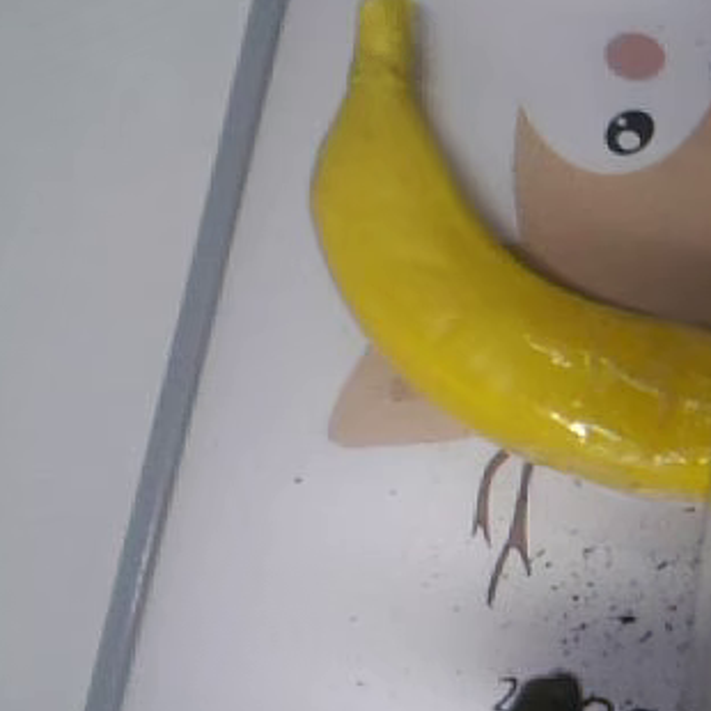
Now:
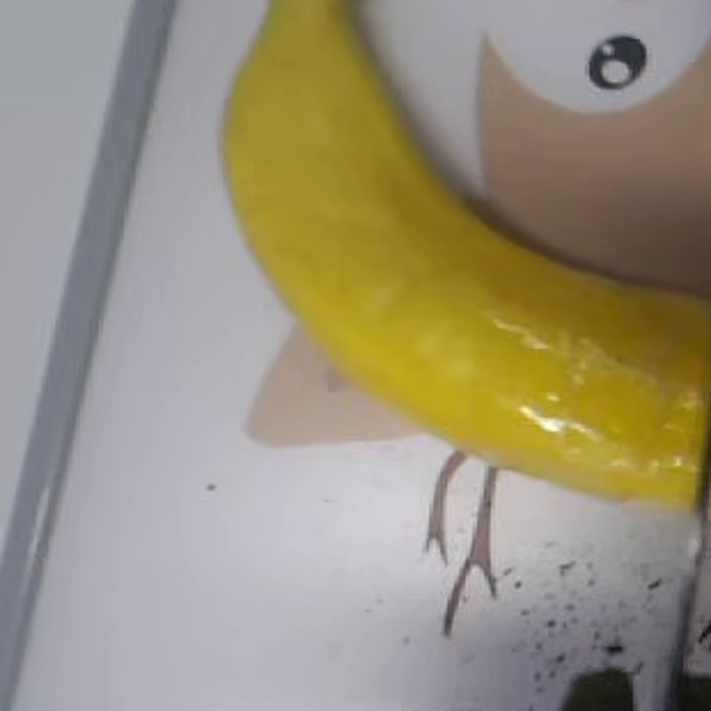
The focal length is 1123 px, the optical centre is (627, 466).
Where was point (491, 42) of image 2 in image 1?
[526, 116]
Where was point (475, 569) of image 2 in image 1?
[513, 551]
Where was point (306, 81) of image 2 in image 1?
[382, 152]
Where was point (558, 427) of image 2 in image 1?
[582, 430]
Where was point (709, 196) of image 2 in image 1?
[707, 243]
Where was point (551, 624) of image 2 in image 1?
[575, 598]
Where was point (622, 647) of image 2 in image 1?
[633, 618]
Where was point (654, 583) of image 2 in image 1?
[661, 565]
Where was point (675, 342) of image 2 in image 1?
[676, 362]
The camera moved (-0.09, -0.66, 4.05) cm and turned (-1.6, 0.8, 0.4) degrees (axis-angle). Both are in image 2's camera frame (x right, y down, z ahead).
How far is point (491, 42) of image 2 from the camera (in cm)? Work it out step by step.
Match in image 1: (526, 116)
Lens distortion: small
With the camera's turn undone = (526, 116) rotated by (1.6, -0.8, -0.4) degrees = (507, 82)
Parallax in y = 82 − 42 = 40 px
Pixels from centre = 82 − 466 = -384 px
Depth = (focal length × move down − pixels from centre × move ahead) / parallax = (1123 × (-0.66) − (-384) × 4.05) / 40 = (-741.18 − (-1555.2)) / 40 = 814.02 / 40 = 20.4 cm
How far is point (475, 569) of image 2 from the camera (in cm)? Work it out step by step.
Match in image 1: (513, 551)
Lens distortion: small
With the camera's turn undone = (513, 551) rotated by (1.6, -0.8, -0.4) degrees = (498, 520)
Parallax in y = 520 − 569 = -49 px
Pixels from centre = 520 − 466 = 54 px
Depth = (focal length × move down − pixels from centre × move ahead) / parallax = (1123 × (-0.66) − 54 × 4.05) / (-49) = (-741.18 − 218.7) / (-49) = -959.88 / (-49) = 19.6 cm
